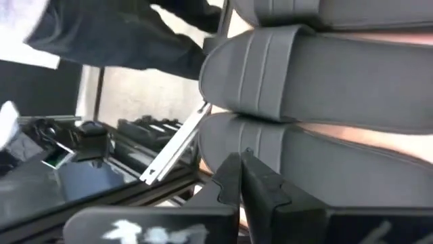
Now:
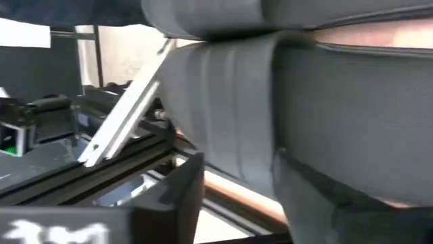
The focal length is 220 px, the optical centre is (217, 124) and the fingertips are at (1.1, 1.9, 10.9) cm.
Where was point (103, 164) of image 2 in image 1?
[153, 185]
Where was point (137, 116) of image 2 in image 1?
[180, 152]
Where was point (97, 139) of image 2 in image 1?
[153, 166]
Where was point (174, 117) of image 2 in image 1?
[204, 157]
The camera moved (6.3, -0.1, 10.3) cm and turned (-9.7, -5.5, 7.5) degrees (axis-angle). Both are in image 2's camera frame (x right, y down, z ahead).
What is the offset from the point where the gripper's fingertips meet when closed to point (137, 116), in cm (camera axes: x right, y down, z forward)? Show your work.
Same point in image 1: (180, 152)
Lens distortion: small
With the camera's turn undone = (180, 152) rotated by (9.7, 5.5, -7.5) degrees = (203, 118)
Shift in x = 203 - 137 = 66 px
Pixels from centre = 203 - 217 = -14 px
Depth = (focal length × move right - pixels from centre × move ahead) / shift = (220 × 6.3 - (-14) × 10.3) / 66 = (1386 - (-144.2)) / 66 = 1530.2 / 66 = 23.2 cm
Right of the camera = (x - centre x) × depth / focal length = (137 - 217) × 23.2 / 220 = -8.4 cm
Down from the camera = (y - centre y) × depth / focal length = (116 - 124) × 23.2 / 220 = -0.8 cm
Offset = (right, down, depth) - fingertips = (-8.4, -0.8, 23.2) - (1.1, 1.9, 10.9) = (-9.5, -2.7, 12.3) cm
Between the fingers? no
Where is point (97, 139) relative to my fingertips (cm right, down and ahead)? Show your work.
Same point in image 1: (153, 166)
Lens distortion: small
With the camera's turn undone = (153, 166) rotated by (9.7, 5.5, -7.5) degrees = (180, 134)
Shift in x = 180 - 97 = 83 px
Pixels from centre = 180 - 217 = -37 px
Depth = (focal length × move right - pixels from centre × move ahead) / shift = (220 × 6.3 - (-37) × 10.3) / 83 = (1386 - (-381.1)) / 83 = 1767.1 / 83 = 21.3 cm
Right of the camera ≈ -11.8 cm
Down from the camera ≈ 1.5 cm
Offset = (right, down, depth) - fingertips = (-11.8, 1.5, 21.3) - (1.1, 1.9, 10.9) = (-12.9, -0.4, 10.4) cm
Between the fingers? no
